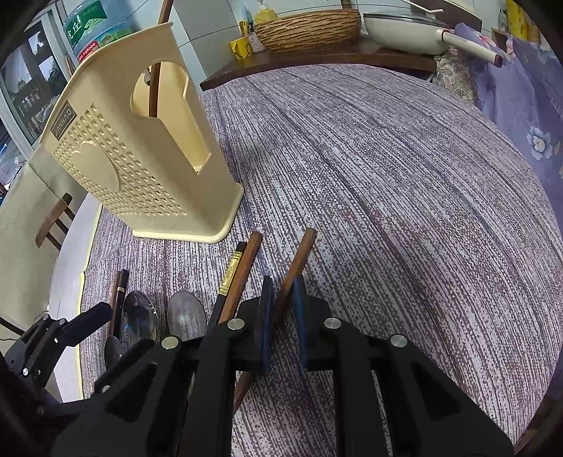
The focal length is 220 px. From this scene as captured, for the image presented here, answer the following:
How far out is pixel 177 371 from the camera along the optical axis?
5.3 cm

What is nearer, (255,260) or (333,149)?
(255,260)

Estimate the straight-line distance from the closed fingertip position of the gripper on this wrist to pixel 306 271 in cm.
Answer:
1.7

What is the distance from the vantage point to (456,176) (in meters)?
0.140

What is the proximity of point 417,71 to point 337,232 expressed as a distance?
24.65 inches

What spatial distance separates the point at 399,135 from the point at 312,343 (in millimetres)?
208

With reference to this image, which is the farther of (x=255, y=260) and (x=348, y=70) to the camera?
(x=348, y=70)

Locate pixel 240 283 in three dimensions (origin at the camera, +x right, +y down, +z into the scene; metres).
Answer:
(-0.027, 0.036, 0.134)

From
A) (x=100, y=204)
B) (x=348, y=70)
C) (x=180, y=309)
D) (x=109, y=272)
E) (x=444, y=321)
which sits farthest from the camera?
(x=348, y=70)

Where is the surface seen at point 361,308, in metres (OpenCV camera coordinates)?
(0.045, 0.046, 0.111)

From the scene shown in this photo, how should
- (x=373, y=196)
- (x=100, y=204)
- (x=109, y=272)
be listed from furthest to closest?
1. (x=100, y=204)
2. (x=109, y=272)
3. (x=373, y=196)

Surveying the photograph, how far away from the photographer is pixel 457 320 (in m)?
0.086

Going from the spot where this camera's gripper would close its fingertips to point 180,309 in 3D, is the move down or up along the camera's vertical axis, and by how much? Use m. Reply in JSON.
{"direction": "down", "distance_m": 0.020}

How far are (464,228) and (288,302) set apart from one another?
0.136 m

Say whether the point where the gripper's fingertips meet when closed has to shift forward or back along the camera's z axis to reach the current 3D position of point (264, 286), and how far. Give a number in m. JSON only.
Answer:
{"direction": "back", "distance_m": 0.021}

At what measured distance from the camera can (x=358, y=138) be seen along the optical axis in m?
0.192

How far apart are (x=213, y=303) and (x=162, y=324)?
4.9 centimetres

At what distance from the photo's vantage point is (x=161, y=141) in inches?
3.80

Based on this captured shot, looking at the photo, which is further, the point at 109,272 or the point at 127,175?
the point at 109,272

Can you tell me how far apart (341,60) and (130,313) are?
0.678m

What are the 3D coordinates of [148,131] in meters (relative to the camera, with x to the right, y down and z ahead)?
(-0.068, -0.049, 0.087)

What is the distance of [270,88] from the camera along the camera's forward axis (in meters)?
0.342

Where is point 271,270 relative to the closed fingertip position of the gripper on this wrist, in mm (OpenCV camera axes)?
(-8, -8, 10)

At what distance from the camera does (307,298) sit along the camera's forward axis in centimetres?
9.6

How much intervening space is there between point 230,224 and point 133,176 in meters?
0.084

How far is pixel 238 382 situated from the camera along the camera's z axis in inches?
3.93

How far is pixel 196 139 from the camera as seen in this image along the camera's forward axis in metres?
0.132
